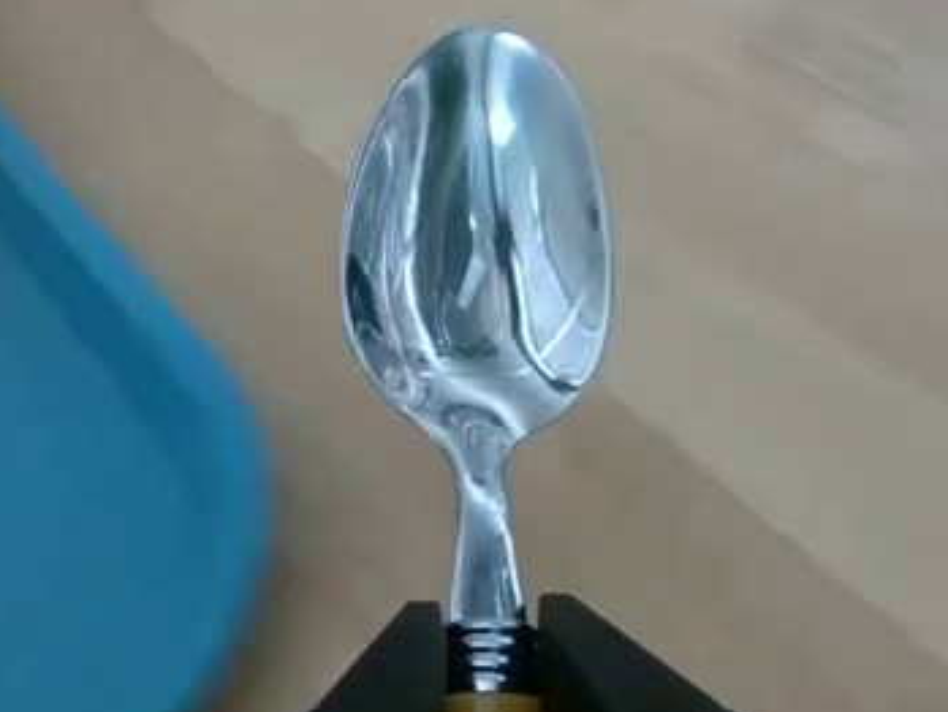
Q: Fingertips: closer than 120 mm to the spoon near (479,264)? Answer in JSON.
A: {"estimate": true}
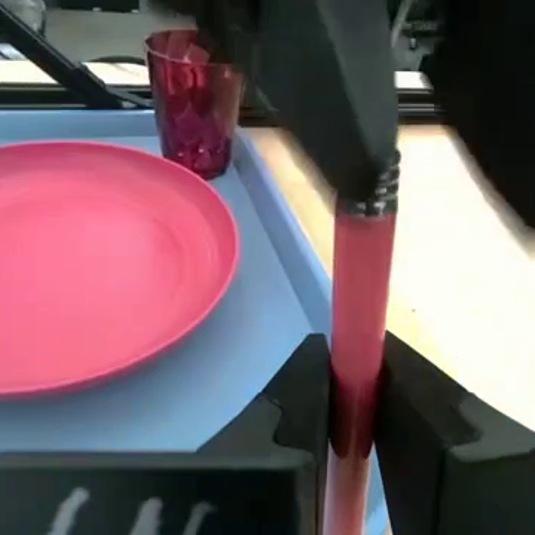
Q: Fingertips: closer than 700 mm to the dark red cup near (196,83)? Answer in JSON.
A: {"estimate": true}
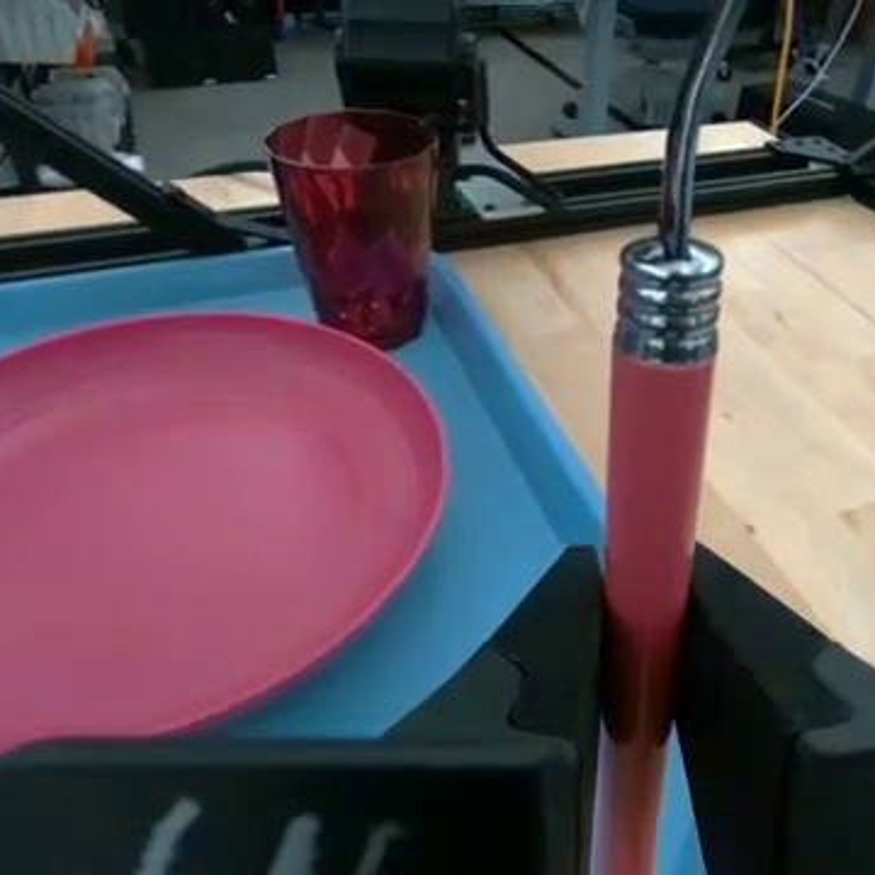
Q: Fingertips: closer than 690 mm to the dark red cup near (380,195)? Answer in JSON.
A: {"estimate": true}
